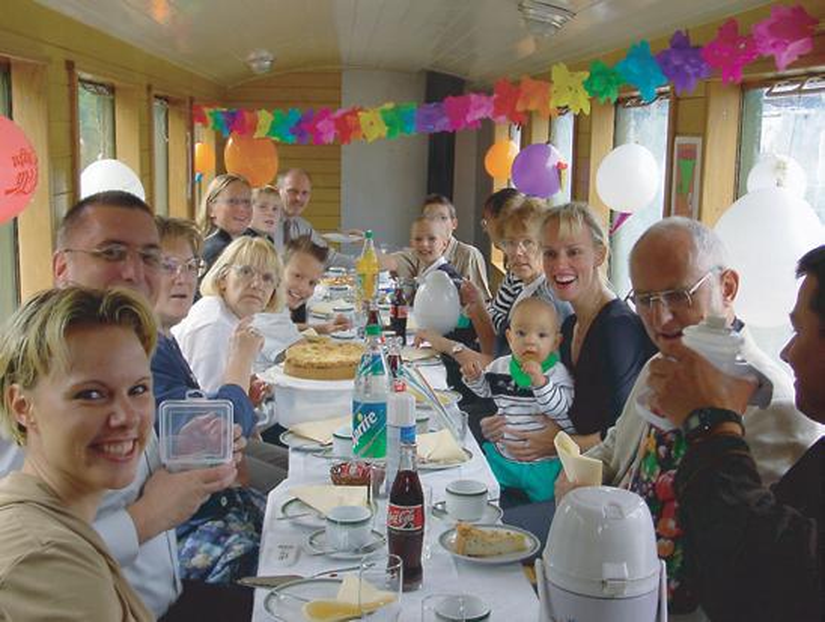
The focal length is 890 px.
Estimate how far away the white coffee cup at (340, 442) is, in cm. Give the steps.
Opposite edges: (343, 425), (343, 459)
Real size ≈ 9.1 cm
Size in pixels = 459 − 425 = 34 px
Depth = focal length × real size / size in pixels = 890 × 9.1 / 34 = 238.2 cm
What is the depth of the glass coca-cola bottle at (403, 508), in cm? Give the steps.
Opposite edges: (406, 443), (405, 591)
Real size ≈ 28.5 cm
Size in pixels = √((406 − 405)² + (591 − 443)²) = 148 px
Depth = focal length × real size / size in pixels = 890 × 28.5 / 148 = 171.4 cm
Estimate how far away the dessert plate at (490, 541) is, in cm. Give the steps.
Opposite edges: (439, 542), (541, 545)
Real size ≈ 21.1 cm
Size in pixels = √((541 − 439)² + (545 − 542)²) = 102 px
Depth = focal length × real size / size in pixels = 890 × 21.1 / 102 = 184.1 cm
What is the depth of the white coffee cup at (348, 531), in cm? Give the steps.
Opposite edges: (325, 528), (372, 528)
Real size ≈ 9.8 cm
Size in pixels = 372 − 325 = 47 px
Depth = focal length × real size / size in pixels = 890 × 9.8 / 47 = 185.6 cm
